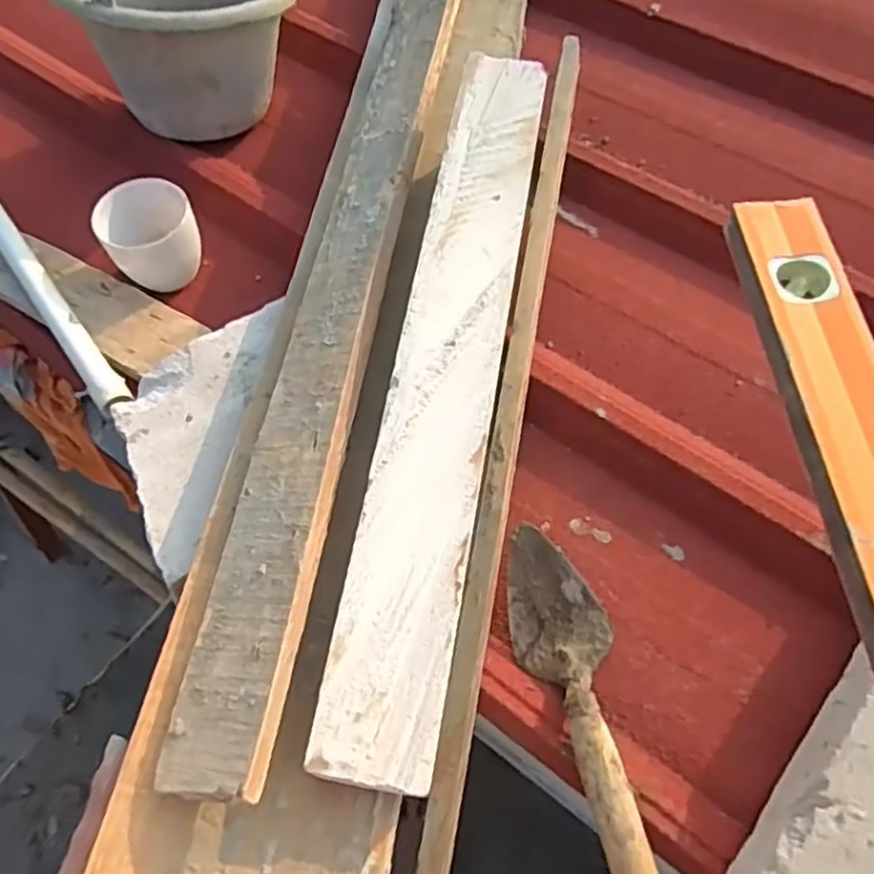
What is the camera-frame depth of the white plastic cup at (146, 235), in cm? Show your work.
Edges: (154, 177), (154, 292)
Physical size across the view: about 11.9 cm
Size in the image = 292 - 177 = 115 px
Focal length: about 710 px
Depth = focal length * physical size / size in the image = 710 * 11.9 / 115 = 73.5 cm
